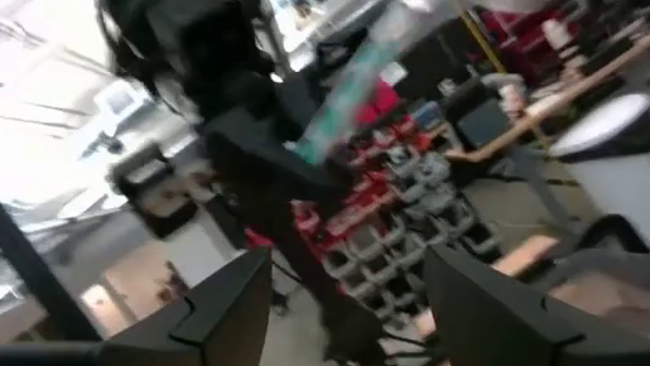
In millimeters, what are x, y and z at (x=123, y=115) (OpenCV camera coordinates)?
(-1969, -656, 3887)

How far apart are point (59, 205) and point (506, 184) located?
15.155 feet

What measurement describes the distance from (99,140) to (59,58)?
1.121m

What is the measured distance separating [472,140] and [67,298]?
6.626 ft

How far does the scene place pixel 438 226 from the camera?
2261 mm

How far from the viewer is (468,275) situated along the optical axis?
0.085 m

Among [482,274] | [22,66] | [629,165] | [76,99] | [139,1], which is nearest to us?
[482,274]

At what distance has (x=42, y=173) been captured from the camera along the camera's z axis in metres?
3.997

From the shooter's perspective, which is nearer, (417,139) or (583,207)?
(417,139)

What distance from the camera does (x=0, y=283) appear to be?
13.796 feet

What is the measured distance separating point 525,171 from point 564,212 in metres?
0.334

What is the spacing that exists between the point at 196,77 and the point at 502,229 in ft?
10.429

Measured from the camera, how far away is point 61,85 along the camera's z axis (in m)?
3.342

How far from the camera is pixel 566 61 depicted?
243.4cm

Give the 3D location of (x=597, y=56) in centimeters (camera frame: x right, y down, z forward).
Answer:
(141.9, -66.0, 218.5)

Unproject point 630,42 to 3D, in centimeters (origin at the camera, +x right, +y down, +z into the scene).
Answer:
(153.6, -70.8, 212.0)

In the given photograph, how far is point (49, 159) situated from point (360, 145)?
339.4 centimetres

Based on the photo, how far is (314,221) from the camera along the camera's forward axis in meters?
2.396

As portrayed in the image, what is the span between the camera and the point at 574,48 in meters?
2.395

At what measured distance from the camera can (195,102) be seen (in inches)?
9.69

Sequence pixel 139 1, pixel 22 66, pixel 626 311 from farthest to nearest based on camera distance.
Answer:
pixel 22 66 → pixel 626 311 → pixel 139 1

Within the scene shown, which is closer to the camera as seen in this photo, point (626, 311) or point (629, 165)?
point (626, 311)

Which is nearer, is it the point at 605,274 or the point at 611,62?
the point at 605,274
